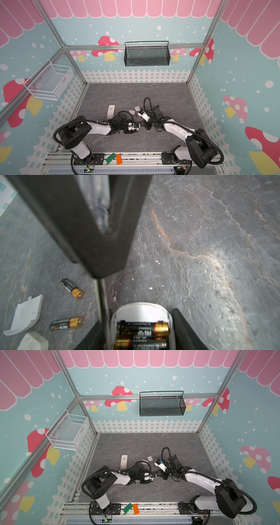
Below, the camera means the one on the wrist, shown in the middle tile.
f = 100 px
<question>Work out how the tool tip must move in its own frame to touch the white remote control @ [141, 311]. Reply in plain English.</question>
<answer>Travel 0.0 centimetres to the right, 0.7 centimetres up and 0.0 centimetres back.</answer>
